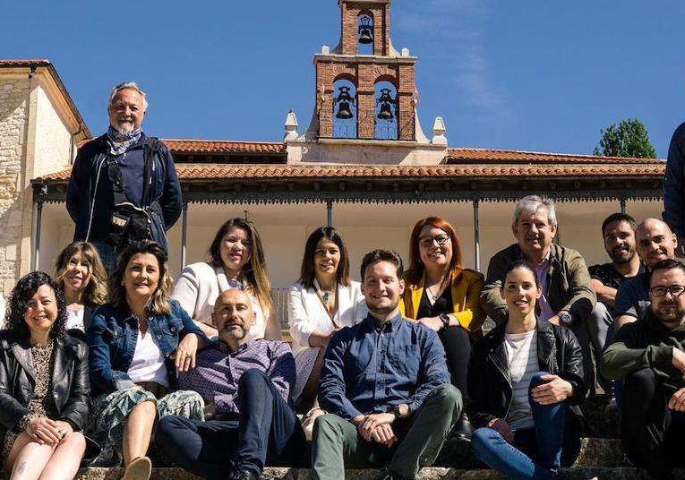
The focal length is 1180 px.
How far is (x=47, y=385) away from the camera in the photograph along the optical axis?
5407mm

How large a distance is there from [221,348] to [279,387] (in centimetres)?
37

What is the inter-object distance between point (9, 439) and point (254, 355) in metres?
1.24

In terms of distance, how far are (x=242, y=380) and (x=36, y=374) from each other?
0.96 metres

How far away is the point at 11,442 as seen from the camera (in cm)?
520

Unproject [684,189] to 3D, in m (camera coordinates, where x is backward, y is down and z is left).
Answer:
(-7.07, -0.30, -2.04)

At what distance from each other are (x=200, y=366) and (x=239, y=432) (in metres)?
0.79

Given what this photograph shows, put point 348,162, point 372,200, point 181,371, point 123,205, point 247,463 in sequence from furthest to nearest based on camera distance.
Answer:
point 348,162
point 372,200
point 123,205
point 181,371
point 247,463

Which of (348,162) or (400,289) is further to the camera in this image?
(348,162)

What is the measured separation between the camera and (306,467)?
5434mm

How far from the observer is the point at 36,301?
5.47m

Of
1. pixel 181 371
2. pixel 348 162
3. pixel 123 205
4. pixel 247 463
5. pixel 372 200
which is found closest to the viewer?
pixel 247 463

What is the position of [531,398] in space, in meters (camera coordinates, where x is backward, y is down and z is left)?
(-5.29, 0.71, -0.84)

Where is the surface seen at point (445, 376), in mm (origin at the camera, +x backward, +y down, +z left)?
(-5558, 639, -482)

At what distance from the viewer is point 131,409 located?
17.5ft

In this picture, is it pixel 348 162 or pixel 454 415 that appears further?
pixel 348 162

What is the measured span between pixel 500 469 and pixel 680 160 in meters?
2.78

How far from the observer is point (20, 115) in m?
23.3

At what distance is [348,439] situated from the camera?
516 centimetres

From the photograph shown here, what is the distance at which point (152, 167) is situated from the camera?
7.01 meters

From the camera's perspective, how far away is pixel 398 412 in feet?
17.5

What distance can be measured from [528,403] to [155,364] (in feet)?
6.05

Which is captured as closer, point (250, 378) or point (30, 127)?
point (250, 378)
